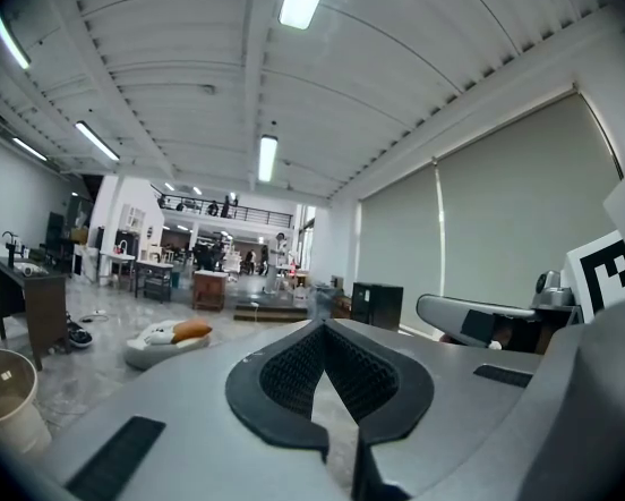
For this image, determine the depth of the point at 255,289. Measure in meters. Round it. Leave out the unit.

4.7

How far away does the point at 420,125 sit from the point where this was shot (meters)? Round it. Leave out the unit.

1.5

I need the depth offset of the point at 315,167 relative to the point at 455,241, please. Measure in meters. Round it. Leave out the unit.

1.4

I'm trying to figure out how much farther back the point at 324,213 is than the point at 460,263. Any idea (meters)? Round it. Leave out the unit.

3.2

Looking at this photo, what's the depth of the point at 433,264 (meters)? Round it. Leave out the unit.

1.7

